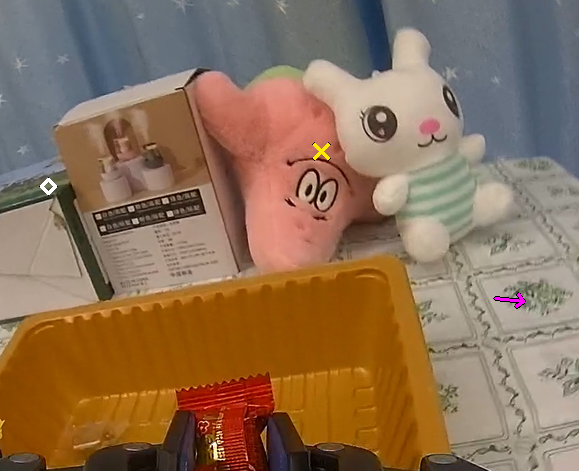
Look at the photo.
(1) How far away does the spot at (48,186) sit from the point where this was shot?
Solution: Close to 0.458 m.
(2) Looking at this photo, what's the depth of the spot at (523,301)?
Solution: It's about 0.347 m away.
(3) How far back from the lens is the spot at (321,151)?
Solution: About 0.441 m from the camera.
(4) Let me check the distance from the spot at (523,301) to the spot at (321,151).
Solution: I get 0.208 m.
